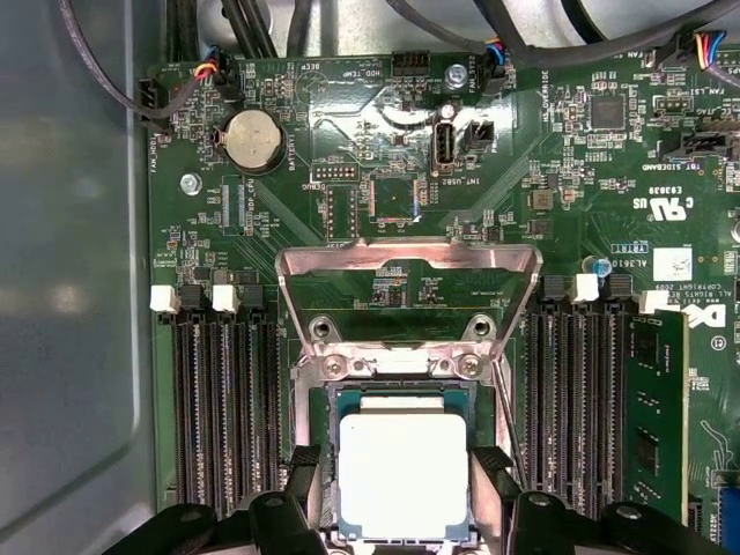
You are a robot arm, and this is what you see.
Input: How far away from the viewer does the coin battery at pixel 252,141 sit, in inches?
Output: Approximately 6.2 inches
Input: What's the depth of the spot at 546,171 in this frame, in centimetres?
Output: Approximately 15.8 centimetres
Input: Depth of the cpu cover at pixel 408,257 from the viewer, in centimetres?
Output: Approximately 15.9 centimetres
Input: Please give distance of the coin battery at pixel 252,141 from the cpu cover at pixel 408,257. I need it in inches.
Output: Approximately 2.6 inches
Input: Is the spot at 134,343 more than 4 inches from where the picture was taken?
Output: Yep
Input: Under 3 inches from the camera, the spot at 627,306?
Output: Nope
